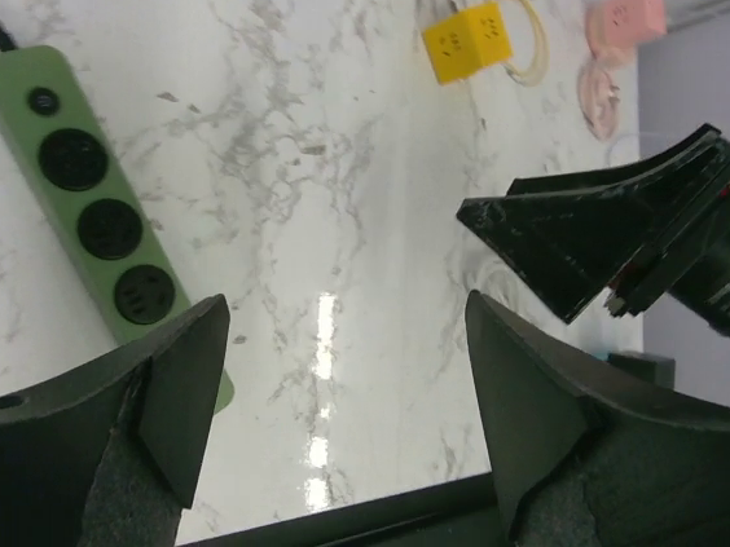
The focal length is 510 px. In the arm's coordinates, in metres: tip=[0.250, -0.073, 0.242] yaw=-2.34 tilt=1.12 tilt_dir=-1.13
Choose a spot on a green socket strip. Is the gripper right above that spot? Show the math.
Green socket strip: at (30, 91)
Where the gripper would land: (152, 302)
Gap right in the picture ≈ -0.073 m
Gap up in the picture ≈ 0.117 m
Picture right, in the arm's axes = (cos(yaw), sin(yaw)) = (cos(-2.34), sin(-2.34)) = (-0.696, -0.718)
Picture up, in the arm's axes = (-sin(yaw), cos(yaw)) = (0.718, -0.696)
Move = gap right × picture right + gap up × picture up = -0.073 × (-0.696, -0.718) + 0.117 × (0.718, -0.696) = (0.135, -0.029) m
Goal = tip + move = (0.250, -0.073) + (0.135, -0.029) = (0.385, -0.102) m
Distance to move = √(0.135² + (-0.029)²) = 0.138 m
Lined up (within 0.02 m)? 0.138 ≥ 0.02, so no
